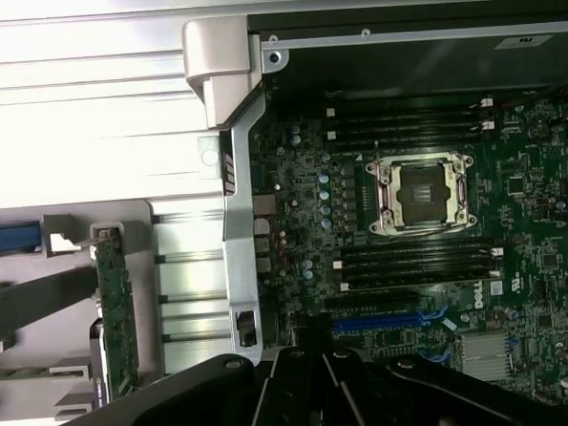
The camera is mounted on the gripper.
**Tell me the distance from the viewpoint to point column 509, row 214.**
13.9 inches

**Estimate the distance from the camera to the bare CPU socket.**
13.7 inches

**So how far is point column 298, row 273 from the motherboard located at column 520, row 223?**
8.6 inches

